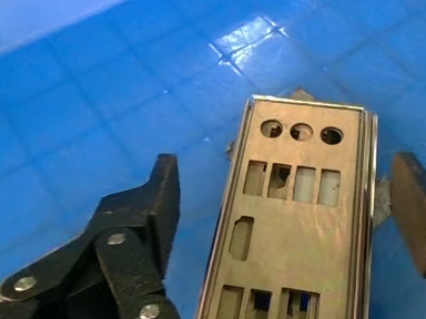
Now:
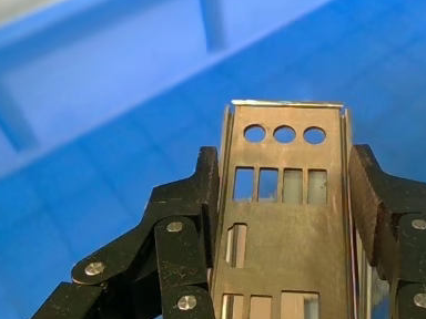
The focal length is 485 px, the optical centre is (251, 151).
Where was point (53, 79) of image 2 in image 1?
out of view
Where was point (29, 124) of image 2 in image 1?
out of view
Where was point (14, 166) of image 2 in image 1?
out of view
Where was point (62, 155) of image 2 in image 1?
[27, 58]
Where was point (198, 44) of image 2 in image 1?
out of view
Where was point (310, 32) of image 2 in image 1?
out of view
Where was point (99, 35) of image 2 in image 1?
out of view
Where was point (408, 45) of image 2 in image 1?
out of view
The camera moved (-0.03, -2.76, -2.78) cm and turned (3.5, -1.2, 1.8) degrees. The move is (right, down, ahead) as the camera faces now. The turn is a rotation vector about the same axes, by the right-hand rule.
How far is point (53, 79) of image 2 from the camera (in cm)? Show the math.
Match in image 1: out of view, so can't triangulate
Depth by eye ≈ 22.7 cm
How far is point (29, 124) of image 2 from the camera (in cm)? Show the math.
Match in image 1: out of view, so can't triangulate
Depth by eye ≈ 23.3 cm
